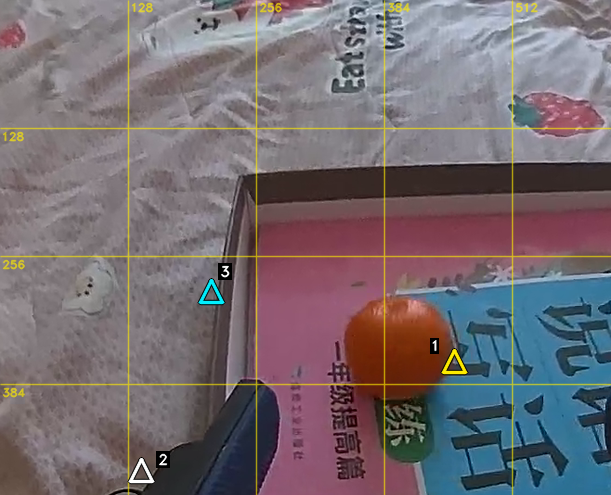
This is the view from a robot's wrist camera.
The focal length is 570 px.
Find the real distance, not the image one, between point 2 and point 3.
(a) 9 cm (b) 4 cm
a

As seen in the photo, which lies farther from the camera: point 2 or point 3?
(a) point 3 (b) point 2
a

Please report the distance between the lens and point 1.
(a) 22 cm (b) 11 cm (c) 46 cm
a

